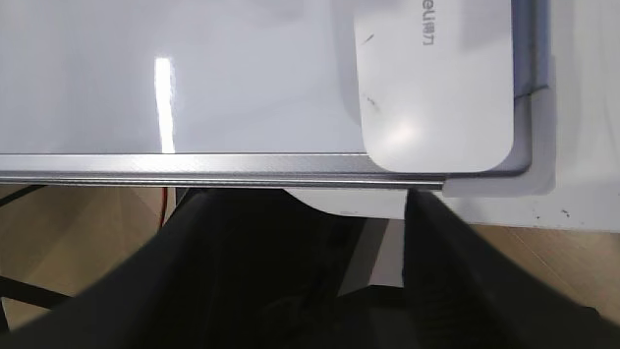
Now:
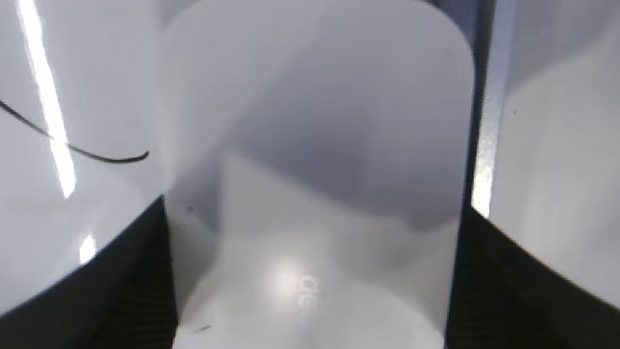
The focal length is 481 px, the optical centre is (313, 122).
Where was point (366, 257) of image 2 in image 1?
out of view
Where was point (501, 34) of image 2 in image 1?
out of view
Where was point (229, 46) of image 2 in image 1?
out of view
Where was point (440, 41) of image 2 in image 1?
out of view
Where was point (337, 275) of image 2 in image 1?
out of view
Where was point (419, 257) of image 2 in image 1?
out of view
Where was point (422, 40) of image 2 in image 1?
out of view
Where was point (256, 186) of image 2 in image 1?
out of view
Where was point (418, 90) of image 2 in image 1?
out of view
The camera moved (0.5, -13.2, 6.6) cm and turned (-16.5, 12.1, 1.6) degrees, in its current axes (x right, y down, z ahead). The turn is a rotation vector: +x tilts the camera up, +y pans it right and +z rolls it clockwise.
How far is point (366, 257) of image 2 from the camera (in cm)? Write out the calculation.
In image 1: out of view, so can't triangulate
Depth ≈ 10.1 cm
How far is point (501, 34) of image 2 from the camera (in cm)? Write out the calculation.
In image 1: out of view, so can't triangulate
Depth ≈ 11.9 cm
